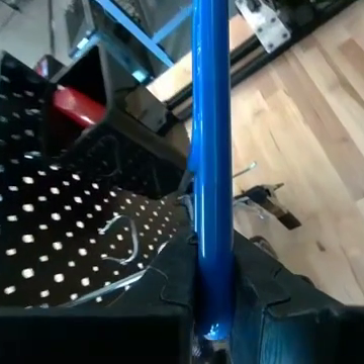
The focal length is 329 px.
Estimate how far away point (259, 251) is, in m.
0.084
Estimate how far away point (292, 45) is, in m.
0.633
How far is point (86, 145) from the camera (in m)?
0.264
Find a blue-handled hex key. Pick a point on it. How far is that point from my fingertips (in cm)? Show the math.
Where the fingertips would meet: at (210, 242), depth ≈ 11.0 cm
Blue-handled hex key: at (210, 152), depth ≈ 8.5 cm
Forward = object depth - fingertip depth = 8.5 - 11.0 = -2.5 cm
Right of the fingertips ≈ -0.2 cm
Down from the fingertips ≈ -2.8 cm
Total distance = √(forward² + right² + down²) = √((-2.5)² + (-0.2)² + (-2.8)²) = 3.8 cm
